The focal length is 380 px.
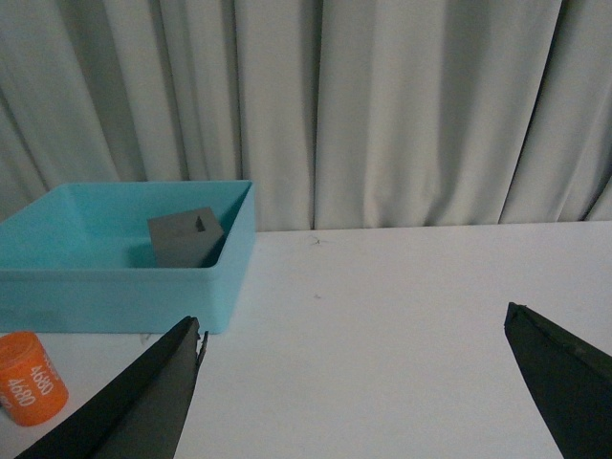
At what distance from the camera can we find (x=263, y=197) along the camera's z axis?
61.7cm

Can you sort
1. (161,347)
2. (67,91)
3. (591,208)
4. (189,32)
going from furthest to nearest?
1. (591,208)
2. (67,91)
3. (189,32)
4. (161,347)

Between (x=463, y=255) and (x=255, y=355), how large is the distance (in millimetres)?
350

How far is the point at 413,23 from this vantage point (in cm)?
48.5

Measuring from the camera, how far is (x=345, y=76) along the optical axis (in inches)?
20.13

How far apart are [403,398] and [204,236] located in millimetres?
300

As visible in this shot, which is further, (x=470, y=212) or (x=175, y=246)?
(x=470, y=212)

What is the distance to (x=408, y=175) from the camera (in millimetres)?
603

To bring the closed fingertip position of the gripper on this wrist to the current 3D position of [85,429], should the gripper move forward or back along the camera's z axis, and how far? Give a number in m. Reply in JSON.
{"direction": "back", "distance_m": 0.037}

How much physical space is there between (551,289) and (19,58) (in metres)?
0.77

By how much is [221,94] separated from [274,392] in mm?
390

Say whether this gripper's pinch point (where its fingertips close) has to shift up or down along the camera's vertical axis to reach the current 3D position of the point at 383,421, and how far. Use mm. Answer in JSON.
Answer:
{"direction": "down", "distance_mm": 153}

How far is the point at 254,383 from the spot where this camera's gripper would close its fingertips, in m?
0.33

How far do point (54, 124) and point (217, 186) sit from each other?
24.9 centimetres

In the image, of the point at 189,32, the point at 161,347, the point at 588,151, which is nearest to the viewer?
the point at 161,347

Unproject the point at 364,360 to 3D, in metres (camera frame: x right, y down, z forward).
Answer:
(0.063, 0.139, 0.415)

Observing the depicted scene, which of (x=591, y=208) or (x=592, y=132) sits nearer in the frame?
(x=592, y=132)

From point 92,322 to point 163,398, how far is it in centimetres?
43.9

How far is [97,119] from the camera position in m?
0.56

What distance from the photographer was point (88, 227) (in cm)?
63.8

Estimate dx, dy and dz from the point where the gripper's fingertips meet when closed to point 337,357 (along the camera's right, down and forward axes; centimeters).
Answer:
(2.6, 11.4, 32.1)

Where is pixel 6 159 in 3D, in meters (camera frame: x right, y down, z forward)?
(-0.468, -0.117, 0.588)

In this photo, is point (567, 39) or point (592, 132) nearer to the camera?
point (567, 39)

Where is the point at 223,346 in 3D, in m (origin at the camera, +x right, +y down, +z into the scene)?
(-0.096, 0.130, 0.438)

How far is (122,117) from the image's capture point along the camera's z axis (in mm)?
563

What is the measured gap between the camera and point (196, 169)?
591 mm

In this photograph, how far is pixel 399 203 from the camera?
2.093 ft
